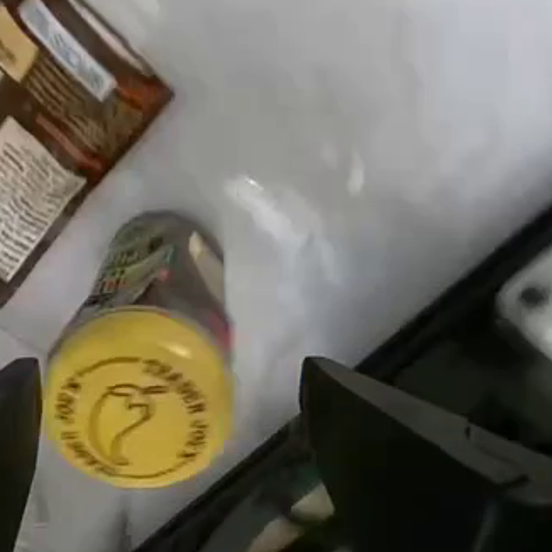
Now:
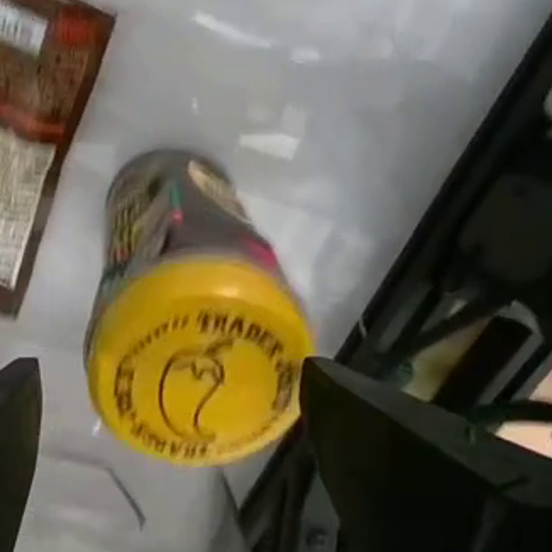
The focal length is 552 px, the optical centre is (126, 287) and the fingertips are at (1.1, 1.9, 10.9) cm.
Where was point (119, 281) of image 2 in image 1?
[97, 310]
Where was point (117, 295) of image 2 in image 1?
[91, 320]
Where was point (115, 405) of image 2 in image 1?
[56, 408]
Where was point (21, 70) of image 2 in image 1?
[82, 107]
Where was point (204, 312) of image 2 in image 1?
[153, 359]
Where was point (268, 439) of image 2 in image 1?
[169, 481]
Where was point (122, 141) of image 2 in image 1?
[146, 194]
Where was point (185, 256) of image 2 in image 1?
[155, 311]
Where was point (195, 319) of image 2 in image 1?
[144, 361]
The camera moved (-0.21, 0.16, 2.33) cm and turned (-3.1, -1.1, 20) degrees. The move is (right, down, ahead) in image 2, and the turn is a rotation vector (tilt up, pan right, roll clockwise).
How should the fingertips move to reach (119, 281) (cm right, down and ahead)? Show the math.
Match in image 1: (97, 310)
Lens distortion: small
With the camera's turn undone = (97, 310) rotated by (3.1, 1.1, -20) degrees = (112, 287)
Disparity in x = 112 - 119 = -7 px, too small to triangulate
Estimated depth ≈ 11.8 cm
Right of the camera = (x - centre x) · depth / focal length = (119 - 126) · 11.8 / 552 = -0.1 cm
Down from the camera = (y - centre y) · depth / focal length = (281 - 287) · 11.8 / 552 = -0.1 cm
From the fingertips = (right, down, depth) - fingertips = (-0.1, -0.1, 11.8) - (1.1, 1.9, 10.9) = (-1.2, -2.0, 0.9) cm
If I closed now, would that point be between the fingertips? no
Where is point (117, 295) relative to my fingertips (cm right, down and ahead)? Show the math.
Match in image 1: (91, 320)
Lens distortion: small
With the camera's turn undone = (91, 320) rotated by (3.1, 1.1, -20) degrees = (110, 299)
Disparity in x = 110 - 117 = -7 px, too small to triangulate
Estimated depth ≈ 11.3 cm
Right of the camera = (x - centre x) · depth / focal length = (117 - 126) · 11.3 / 552 = -0.2 cm
Down from the camera = (y - centre y) · depth / focal length = (295 - 287) · 11.3 / 552 = 0.2 cm
From the fingertips = (right, down, depth) - fingertips = (-0.2, 0.2, 11.3) - (1.1, 1.9, 10.9) = (-1.3, -1.7, 0.4) cm
If I closed now, would that point be between the fingertips? maybe
